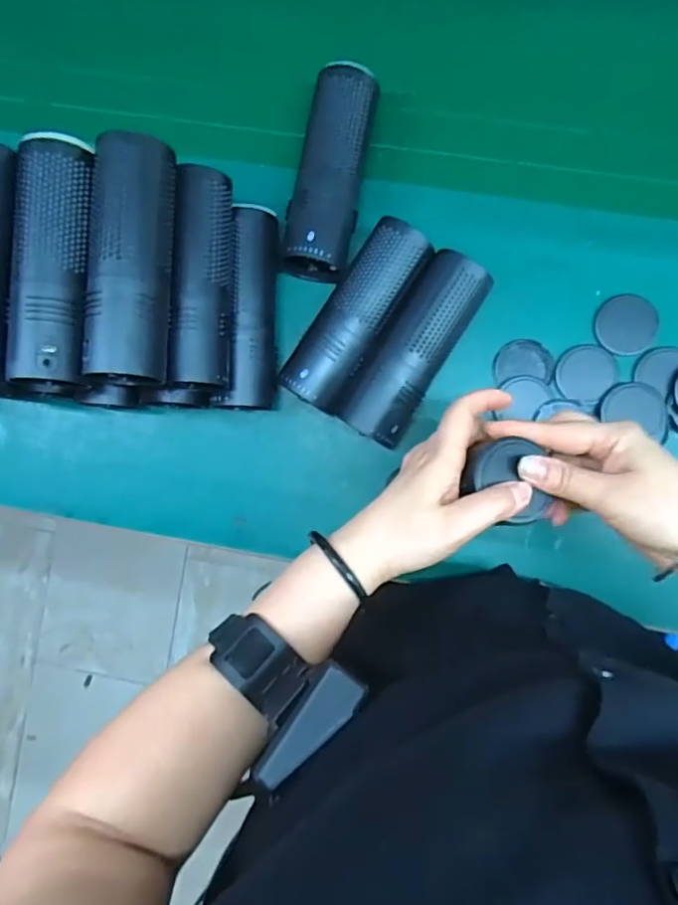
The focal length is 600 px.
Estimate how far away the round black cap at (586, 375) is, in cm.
50.6
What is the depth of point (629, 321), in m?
0.51
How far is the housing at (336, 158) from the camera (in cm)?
50.7
